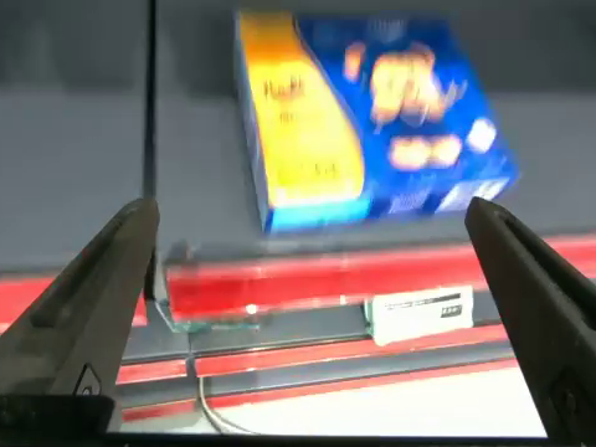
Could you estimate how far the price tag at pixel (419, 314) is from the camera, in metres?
About 0.668 metres from the camera.

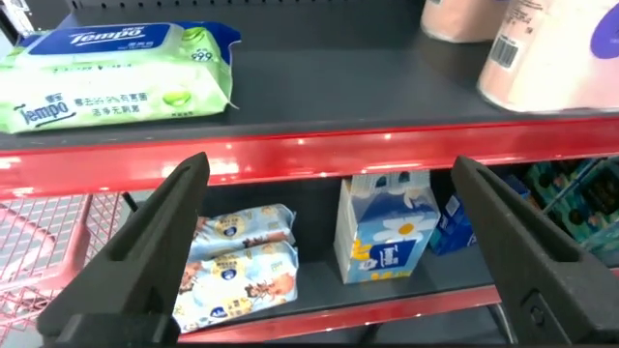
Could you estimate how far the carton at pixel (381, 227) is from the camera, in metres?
About 0.495 metres from the camera.

